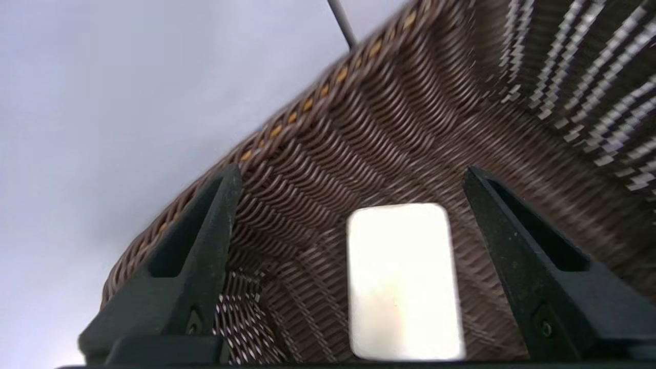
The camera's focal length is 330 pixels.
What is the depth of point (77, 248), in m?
0.18
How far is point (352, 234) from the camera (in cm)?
20.1
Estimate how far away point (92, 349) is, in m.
0.06
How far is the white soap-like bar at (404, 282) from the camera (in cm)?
18.2
